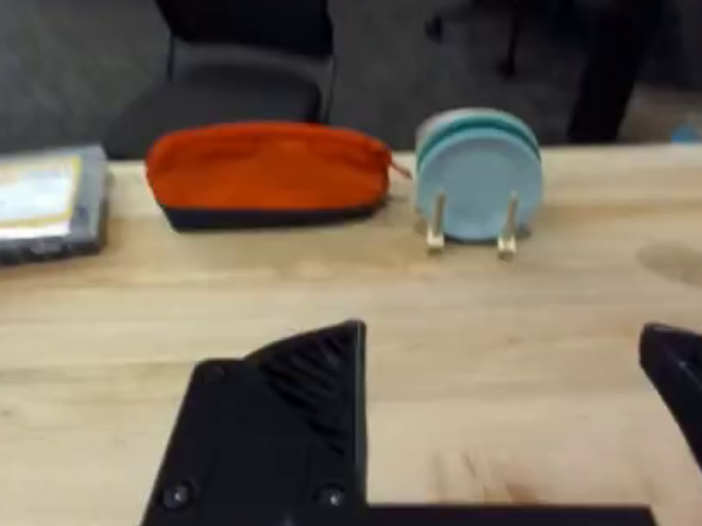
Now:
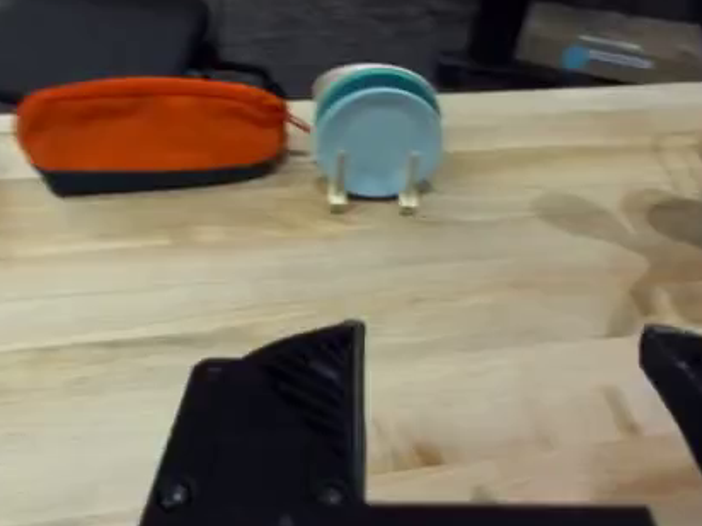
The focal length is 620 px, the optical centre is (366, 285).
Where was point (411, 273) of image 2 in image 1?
[508, 314]
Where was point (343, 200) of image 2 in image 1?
[441, 241]
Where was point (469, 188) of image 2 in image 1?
[570, 235]
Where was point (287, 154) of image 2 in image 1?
[389, 199]
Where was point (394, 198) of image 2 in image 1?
[492, 242]
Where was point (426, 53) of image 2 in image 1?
hidden
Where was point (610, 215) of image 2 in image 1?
out of view
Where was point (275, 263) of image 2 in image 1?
[372, 298]
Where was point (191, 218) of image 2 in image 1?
[296, 255]
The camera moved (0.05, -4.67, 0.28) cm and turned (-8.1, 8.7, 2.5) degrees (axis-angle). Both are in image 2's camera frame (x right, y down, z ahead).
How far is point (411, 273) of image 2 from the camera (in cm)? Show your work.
Same point in image 1: (508, 314)
Lens distortion: small
Corrected for the turn = (508, 314) rotated by (8.1, -8.7, -2.5) degrees = (411, 222)
Disparity in y = 222 - 273 = -51 px
Pixels from centre = 222 - 285 = -63 px
Depth = (focal length * move down - pixels from centre * move ahead) / disparity = (620 * (-4.67) - (-63) * 0.28) / (-51) = (-2895.4 - (-17.64)) / (-51) = -2877.76 / (-51) = 56.4 cm
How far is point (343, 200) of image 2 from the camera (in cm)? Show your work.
Same point in image 1: (441, 241)
Lens distortion: small
Corrected for the turn = (441, 241) rotated by (8.1, -8.7, -2.5) degrees = (343, 151)
Disparity in y = 151 - 200 = -49 px
Pixels from centre = 151 - 285 = -134 px
Depth = (focal length * move down - pixels from centre * move ahead) / disparity = (620 * (-4.67) - (-134) * 0.28) / (-49) = (-2895.4 - (-37.52)) / (-49) = -2857.88 / (-49) = 58.3 cm
